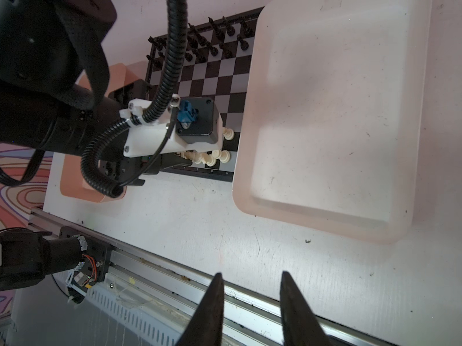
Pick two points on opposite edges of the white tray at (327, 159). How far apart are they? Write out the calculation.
Real size ~ 18.8 cm
Edge pixels: (245, 107), (419, 122)
Size in pixels = sqrt((419 - 245)**2 + (122 - 107)**2) = 175 px
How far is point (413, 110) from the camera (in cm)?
19.2
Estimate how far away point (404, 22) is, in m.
0.23
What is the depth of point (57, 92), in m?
0.13
